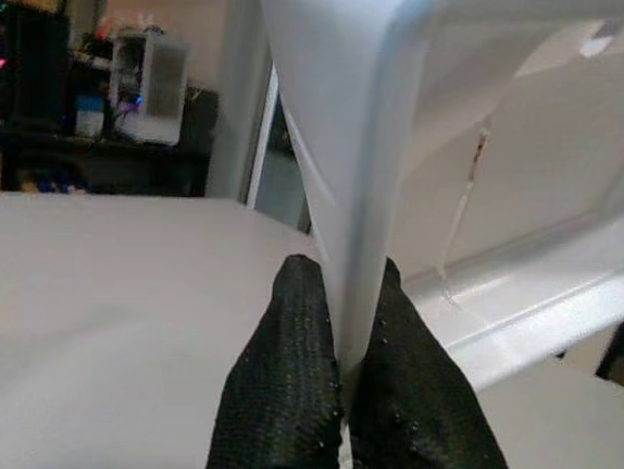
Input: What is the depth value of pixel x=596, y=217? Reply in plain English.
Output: The depth is 8.6 inches.
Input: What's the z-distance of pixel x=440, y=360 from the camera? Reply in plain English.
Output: Pixel x=440, y=360 sits about 2.4 inches away.
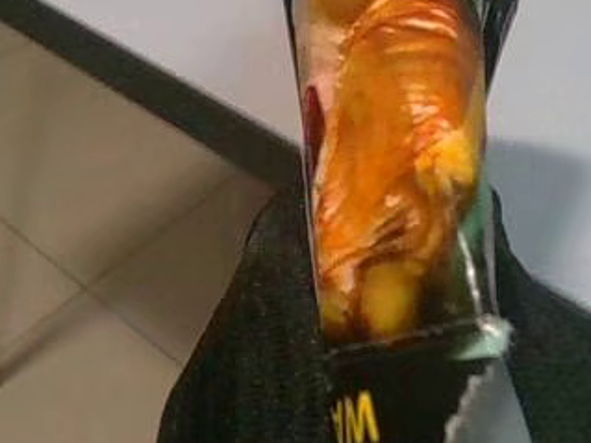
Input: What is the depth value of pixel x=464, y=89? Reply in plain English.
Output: The depth is 2.4 inches.
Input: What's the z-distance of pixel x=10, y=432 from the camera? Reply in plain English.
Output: Pixel x=10, y=432 sits about 35.5 inches away.
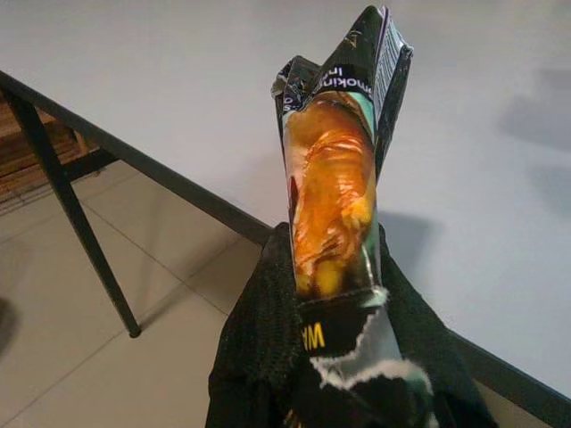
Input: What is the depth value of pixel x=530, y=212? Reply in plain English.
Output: The depth is 6.8 inches.
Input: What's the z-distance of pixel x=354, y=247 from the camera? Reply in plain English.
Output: Pixel x=354, y=247 sits about 2.3 inches away.
